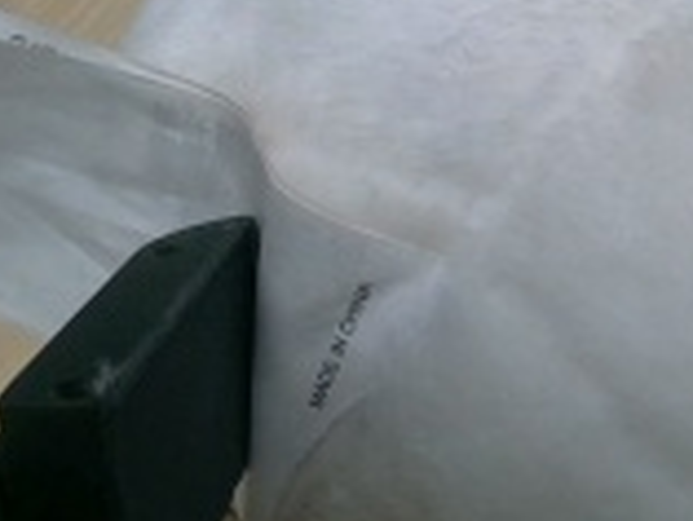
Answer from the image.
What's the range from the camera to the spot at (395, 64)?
0.100 metres

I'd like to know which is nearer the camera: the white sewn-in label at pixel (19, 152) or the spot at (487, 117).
the spot at (487, 117)

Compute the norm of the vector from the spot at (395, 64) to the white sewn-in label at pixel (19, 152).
0.053 metres

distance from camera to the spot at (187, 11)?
0.132 metres

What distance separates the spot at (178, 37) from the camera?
0.129 metres

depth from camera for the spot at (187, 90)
0.108 metres

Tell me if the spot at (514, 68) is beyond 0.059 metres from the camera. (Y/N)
Y

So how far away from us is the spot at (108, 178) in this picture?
0.124 metres

